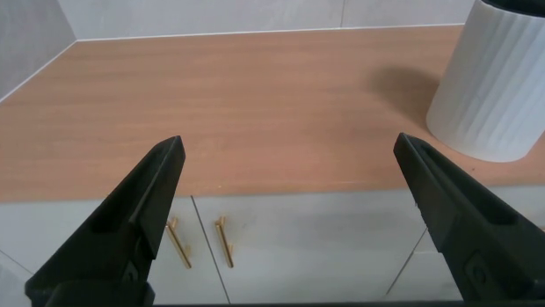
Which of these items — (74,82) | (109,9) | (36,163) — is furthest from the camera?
(109,9)

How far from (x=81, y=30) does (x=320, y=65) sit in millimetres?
713

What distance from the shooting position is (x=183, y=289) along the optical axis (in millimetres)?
691

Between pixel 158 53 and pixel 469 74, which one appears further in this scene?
pixel 158 53

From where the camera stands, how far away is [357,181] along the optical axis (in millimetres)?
396

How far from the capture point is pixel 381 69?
0.644 m

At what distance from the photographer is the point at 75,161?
0.449 meters

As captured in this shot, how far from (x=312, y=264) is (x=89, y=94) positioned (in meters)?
0.596

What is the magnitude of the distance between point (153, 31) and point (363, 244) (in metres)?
0.808

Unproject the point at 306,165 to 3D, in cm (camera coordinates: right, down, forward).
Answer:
(4.9, 1.8, 42.2)

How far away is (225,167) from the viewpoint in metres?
0.424

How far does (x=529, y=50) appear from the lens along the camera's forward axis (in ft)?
1.042

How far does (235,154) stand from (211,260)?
25.7 centimetres

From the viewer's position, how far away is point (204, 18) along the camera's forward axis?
82.2 cm

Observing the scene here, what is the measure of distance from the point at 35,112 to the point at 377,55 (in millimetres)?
758

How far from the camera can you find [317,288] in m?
0.708

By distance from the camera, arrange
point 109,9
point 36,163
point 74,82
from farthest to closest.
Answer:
point 109,9
point 74,82
point 36,163

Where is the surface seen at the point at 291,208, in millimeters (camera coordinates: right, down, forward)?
(28, 82, 432)

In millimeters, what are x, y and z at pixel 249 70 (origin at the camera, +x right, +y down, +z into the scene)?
(-55, -189, 661)

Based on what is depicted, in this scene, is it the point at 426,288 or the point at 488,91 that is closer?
the point at 488,91

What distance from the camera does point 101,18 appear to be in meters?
0.817
